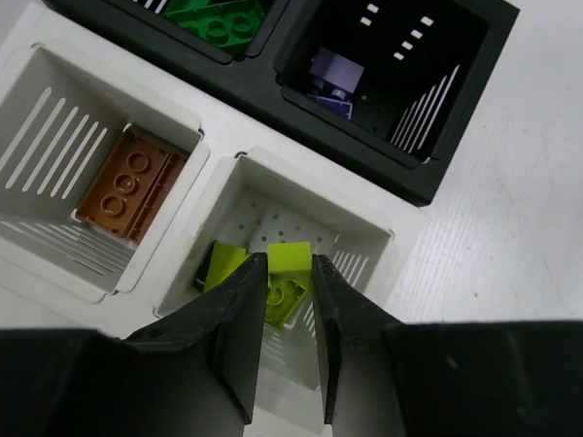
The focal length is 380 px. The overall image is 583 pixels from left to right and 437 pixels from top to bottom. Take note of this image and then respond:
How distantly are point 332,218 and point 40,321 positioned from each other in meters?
0.223

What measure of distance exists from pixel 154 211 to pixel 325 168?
136mm

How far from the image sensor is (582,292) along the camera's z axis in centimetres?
31.5

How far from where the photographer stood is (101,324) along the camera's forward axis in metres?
0.152

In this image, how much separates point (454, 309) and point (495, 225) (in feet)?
0.254

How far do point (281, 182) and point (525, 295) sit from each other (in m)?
0.253

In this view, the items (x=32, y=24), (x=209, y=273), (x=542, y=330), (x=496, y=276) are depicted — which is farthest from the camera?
(x=496, y=276)

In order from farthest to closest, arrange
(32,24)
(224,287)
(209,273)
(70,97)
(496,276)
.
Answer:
(496,276)
(209,273)
(70,97)
(32,24)
(224,287)

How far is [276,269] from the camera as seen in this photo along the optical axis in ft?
0.450

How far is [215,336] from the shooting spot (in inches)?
2.97

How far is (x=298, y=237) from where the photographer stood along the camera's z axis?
0.874ft

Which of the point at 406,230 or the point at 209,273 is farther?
the point at 209,273

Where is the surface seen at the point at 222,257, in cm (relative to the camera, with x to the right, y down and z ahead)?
(-4.1, 2.3, 22.7)

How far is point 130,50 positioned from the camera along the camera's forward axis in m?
0.162

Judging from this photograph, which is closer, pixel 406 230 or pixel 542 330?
pixel 542 330

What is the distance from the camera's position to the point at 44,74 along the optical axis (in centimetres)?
16.4

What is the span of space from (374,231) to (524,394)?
0.149 m

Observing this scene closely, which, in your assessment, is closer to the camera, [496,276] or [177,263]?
[177,263]

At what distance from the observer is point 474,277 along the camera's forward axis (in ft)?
1.000

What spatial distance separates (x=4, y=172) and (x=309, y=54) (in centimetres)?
16.3

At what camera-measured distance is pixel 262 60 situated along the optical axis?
0.533 feet

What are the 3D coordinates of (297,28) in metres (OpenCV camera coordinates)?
(0.003, -0.083, 0.165)

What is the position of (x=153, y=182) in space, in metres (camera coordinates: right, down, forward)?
(-0.089, -0.023, 0.246)
